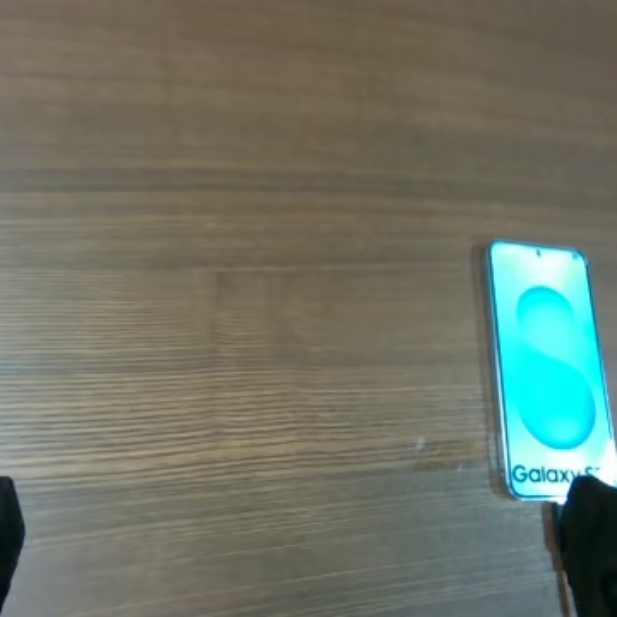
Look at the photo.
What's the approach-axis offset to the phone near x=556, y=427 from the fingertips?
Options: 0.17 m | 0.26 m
0.17 m
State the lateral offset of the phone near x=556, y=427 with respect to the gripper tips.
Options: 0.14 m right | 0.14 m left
0.14 m right
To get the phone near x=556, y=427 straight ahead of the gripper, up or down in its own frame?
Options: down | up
down
